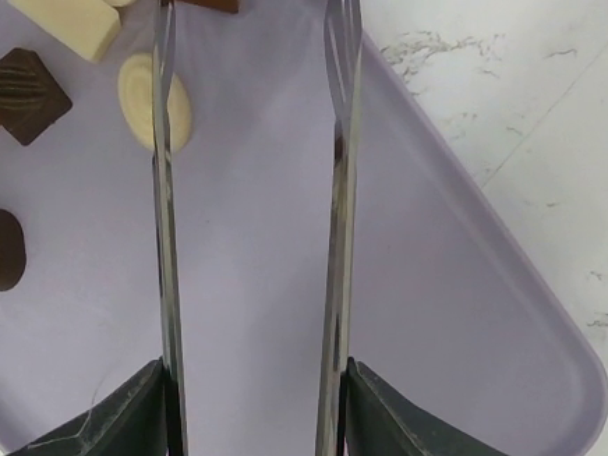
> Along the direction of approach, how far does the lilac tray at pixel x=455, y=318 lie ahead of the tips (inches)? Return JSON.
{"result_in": 2.6}
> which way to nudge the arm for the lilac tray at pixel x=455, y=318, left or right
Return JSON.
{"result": "right"}
